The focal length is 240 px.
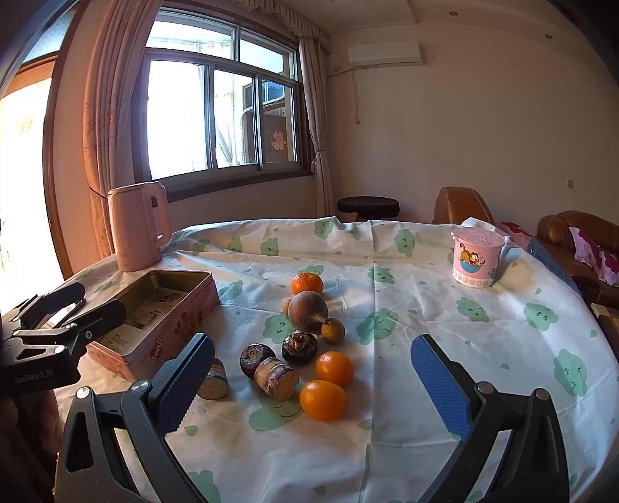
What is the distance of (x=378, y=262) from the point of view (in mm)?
447

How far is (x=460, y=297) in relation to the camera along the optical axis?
1.037 feet

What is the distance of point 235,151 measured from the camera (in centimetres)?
166.9

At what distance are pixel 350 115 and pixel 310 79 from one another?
613 millimetres

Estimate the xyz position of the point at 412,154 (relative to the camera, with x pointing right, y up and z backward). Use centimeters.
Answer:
(102.5, 115.4, -208.8)

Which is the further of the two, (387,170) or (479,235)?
(387,170)

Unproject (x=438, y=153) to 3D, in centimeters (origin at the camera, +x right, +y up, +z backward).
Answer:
(126.8, 113.8, -193.7)

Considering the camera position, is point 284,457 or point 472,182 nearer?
point 284,457

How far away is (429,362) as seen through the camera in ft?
0.289

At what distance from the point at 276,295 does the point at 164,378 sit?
288mm

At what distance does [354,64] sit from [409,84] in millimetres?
652

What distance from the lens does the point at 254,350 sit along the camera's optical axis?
0.219 m

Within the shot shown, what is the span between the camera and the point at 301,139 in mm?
2205

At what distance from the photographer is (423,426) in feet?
0.477

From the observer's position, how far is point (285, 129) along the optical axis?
213.1 centimetres

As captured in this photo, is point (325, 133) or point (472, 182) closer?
point (472, 182)

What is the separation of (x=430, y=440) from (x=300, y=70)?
2.813 meters

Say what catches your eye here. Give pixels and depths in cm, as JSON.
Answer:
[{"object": "large brown fruit", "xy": [308, 306], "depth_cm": 25.7}, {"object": "pink lidded cup", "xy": [476, 257], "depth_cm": 31.7}]
